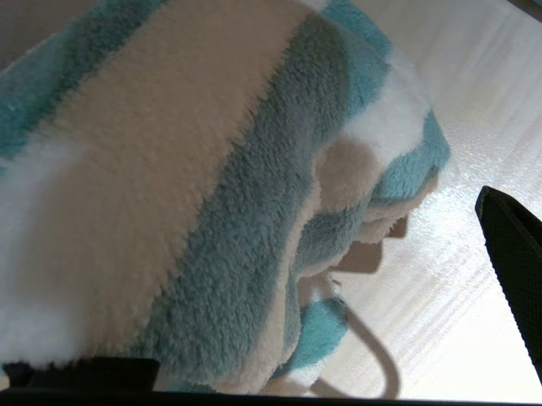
Find the distance between point 14,31 and the camera. I need it in m. 0.21
depth of point 445,352
I need it in m. 0.21
Depth reading at point 520,184? I need it in m. 0.19
What's the z-distance of point 458,242 from the camera? I need it in m. 0.20
distance from camera to point 468,278? I need it in m. 0.20
